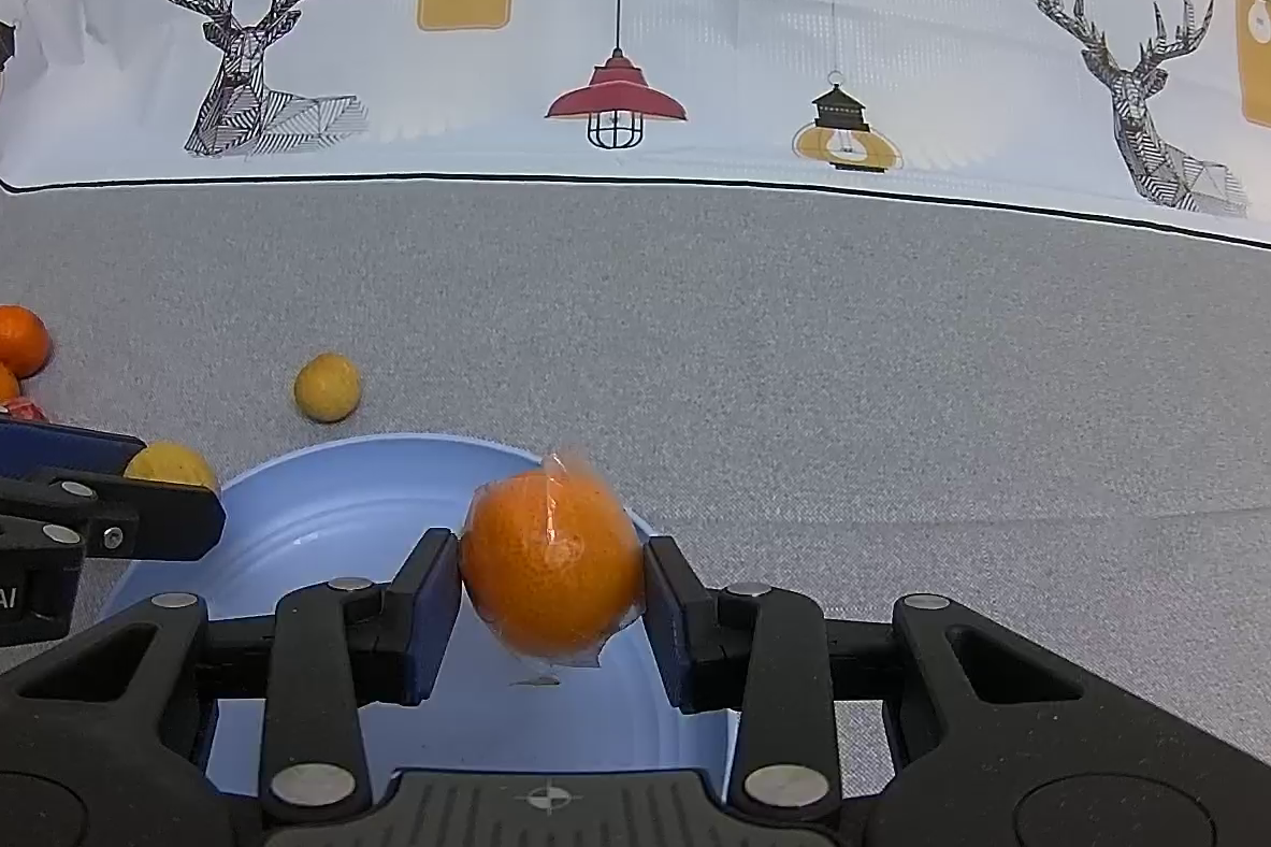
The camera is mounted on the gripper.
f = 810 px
Prompt: If a reach ended at the plastic-wrapped orange seen at (549, 553) instead of the small yellow round fruit seen at (329, 387), which way must the arm go to fix it, right or left? Return JSON.
Response: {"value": "left"}

Prompt: If the plastic-wrapped orange seen at (549, 553) stays put and the small yellow round fruit seen at (329, 387) is nudged so they separate, which way is the small yellow round fruit seen at (329, 387) nudged, left or right, as the camera sees it? Return JSON.
Response: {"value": "left"}

Prompt: To make 'the small yellow round fruit seen at (329, 387) is ___ the camera than the plastic-wrapped orange seen at (549, 553)' false, which would you put in the blank, farther from or closer to? Return JSON.
Response: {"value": "closer to"}

Prompt: Would it be a mistake to say the small yellow round fruit seen at (329, 387) is farther from the camera than the plastic-wrapped orange seen at (549, 553)? Return JSON.
Response: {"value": "no"}

